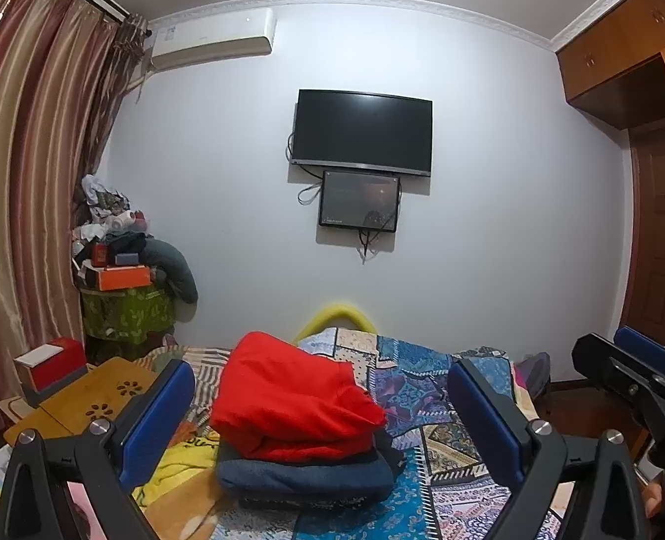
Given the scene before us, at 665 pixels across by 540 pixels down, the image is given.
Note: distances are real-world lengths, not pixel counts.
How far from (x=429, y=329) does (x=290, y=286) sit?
0.793 meters

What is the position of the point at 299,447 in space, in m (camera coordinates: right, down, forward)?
(-0.040, 0.225, 0.337)

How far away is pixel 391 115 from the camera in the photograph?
139.9 centimetres

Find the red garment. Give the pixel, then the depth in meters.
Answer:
(293,398), 0.368 meters

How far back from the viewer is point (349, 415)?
36.0cm

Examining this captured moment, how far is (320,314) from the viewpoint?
1.589 m

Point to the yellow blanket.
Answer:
(181, 457)

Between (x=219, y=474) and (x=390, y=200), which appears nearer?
(x=219, y=474)

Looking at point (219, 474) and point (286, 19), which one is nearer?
point (219, 474)

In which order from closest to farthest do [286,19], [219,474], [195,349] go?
[219,474], [195,349], [286,19]

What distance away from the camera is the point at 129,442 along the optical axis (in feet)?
0.203

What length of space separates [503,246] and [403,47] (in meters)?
1.282

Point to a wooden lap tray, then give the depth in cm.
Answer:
[92, 403], 52.3 cm

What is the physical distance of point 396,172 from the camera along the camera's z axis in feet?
4.751

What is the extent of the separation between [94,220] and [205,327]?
94.7 cm

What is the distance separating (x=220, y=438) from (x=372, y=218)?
126.4 cm

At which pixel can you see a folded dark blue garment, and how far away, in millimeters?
[305,477], 317 millimeters

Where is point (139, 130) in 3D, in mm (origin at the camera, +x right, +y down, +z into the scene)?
(-1217, -902, 1504)

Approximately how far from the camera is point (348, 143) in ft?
4.682

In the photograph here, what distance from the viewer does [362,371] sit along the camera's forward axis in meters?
0.769

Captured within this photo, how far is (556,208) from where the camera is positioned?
147.5cm
